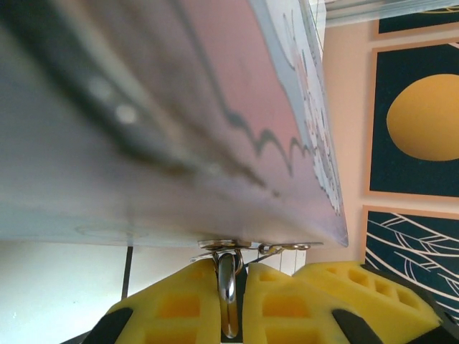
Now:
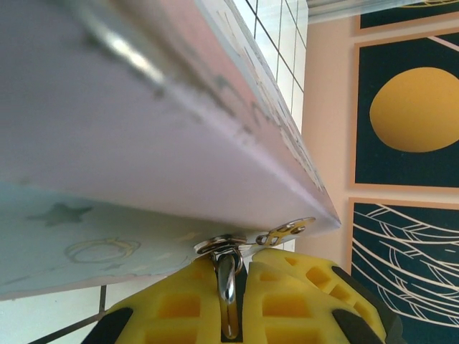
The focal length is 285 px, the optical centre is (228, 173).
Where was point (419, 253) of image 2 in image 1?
[437, 266]
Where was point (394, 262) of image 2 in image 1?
[409, 274]
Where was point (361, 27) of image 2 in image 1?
[380, 32]
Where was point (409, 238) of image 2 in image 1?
[426, 249]
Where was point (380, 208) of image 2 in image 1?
[396, 217]
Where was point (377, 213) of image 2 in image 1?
[392, 223]
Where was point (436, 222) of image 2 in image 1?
[455, 234]
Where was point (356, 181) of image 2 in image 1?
[371, 189]
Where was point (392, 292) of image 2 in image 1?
hidden
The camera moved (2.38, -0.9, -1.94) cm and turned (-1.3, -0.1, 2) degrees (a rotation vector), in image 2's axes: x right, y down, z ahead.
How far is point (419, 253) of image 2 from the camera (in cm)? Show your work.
Match in image 1: (437, 266)
Lens distortion: small
Without the rotation = (437, 266) rotated by (1.3, 0.1, -2) degrees = (439, 252)
Disparity in x = 439 − 419 = 20 px
Pixels from centre = 439 − 228 = 211 px
Depth = (focal length × move right − pixels from centre × move ahead) / disparity = (285 × 2.38 − 211 × (-1.94)) / 20 = (678.3 − (-409.34)) / 20 = 1087.64 / 20 = 54.4 cm
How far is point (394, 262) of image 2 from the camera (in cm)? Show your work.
Match in image 1: (409, 274)
Lens distortion: small
Without the rotation = (409, 274) rotated by (1.3, 0.1, -2) degrees = (412, 261)
Disparity in x = 412 − 394 = 18 px
Pixels from centre = 412 − 228 = 184 px
Depth = (focal length × move right − pixels from centre × move ahead) / disparity = (285 × 2.38 − 184 × (-1.94)) / 18 = (678.3 − (-356.96)) / 18 = 1035.26 / 18 = 57.5 cm
